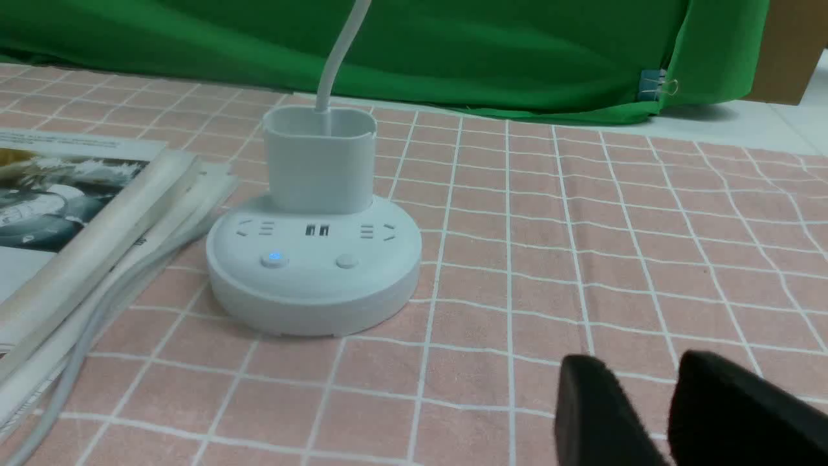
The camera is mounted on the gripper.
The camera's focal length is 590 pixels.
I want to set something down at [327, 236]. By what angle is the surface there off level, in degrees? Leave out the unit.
1

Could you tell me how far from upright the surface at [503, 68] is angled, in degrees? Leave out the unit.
0

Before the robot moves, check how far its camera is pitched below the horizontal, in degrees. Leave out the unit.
35

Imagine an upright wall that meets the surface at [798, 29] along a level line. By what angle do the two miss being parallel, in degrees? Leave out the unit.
4

